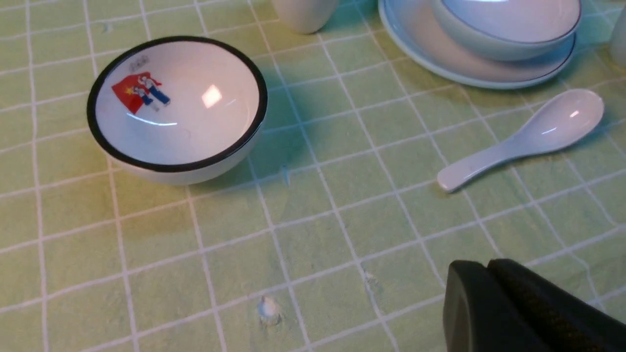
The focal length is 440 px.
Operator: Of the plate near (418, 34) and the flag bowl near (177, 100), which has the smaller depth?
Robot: The flag bowl is nearer the lens.
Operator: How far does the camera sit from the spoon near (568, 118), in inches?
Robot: I'd say 14.6 inches.
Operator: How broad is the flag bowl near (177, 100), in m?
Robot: I'd estimate 0.116 meters.
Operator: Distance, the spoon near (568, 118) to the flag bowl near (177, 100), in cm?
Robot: Roughly 31.9 centimeters in a straight line.
